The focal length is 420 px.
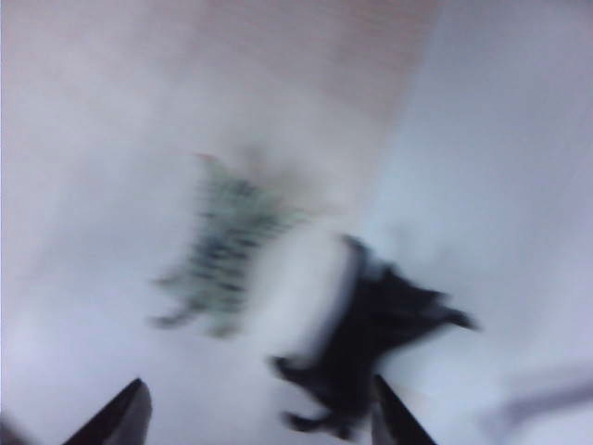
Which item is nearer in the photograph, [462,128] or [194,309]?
[462,128]

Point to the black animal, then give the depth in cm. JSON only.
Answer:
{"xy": [371, 338], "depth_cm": 13.5}

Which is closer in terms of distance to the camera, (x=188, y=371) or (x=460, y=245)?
(x=460, y=245)

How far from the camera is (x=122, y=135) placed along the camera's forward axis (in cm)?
16.3

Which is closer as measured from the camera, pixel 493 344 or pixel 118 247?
pixel 493 344

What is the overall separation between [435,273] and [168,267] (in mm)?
95

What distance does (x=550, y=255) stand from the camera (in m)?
0.121

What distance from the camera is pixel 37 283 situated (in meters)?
0.175

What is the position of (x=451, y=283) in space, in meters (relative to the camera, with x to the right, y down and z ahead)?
(0.046, 0.019, 0.128)

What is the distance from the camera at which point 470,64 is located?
4.99 inches

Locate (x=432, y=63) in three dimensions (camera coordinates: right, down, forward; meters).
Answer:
(0.040, -0.048, 0.130)

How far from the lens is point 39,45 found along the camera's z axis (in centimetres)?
17.6

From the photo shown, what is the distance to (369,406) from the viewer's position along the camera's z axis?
0.135 metres

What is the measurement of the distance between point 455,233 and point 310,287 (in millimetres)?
49

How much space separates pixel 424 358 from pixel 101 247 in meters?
0.126

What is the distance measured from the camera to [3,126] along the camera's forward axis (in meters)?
0.181

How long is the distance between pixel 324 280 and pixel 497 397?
6.1 cm

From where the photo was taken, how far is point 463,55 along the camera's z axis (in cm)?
12.7
